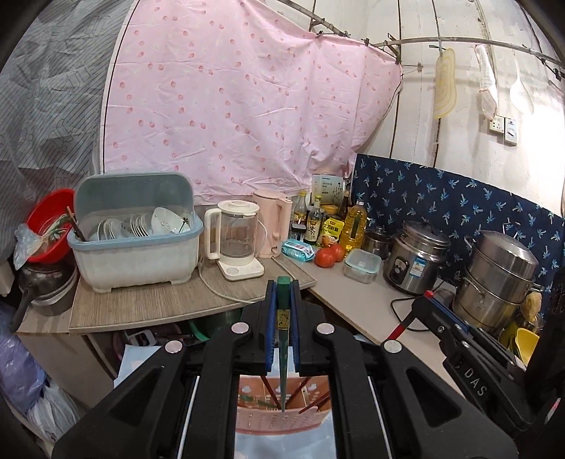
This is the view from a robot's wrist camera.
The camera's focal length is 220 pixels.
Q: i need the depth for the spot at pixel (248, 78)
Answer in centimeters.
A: 68.4
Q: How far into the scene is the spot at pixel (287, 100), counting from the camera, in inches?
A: 33.2
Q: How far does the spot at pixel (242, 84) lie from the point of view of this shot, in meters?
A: 0.683
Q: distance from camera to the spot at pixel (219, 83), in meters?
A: 0.633
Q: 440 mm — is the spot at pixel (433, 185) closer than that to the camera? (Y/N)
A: N.
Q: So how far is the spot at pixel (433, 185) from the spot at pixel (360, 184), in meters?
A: 0.465
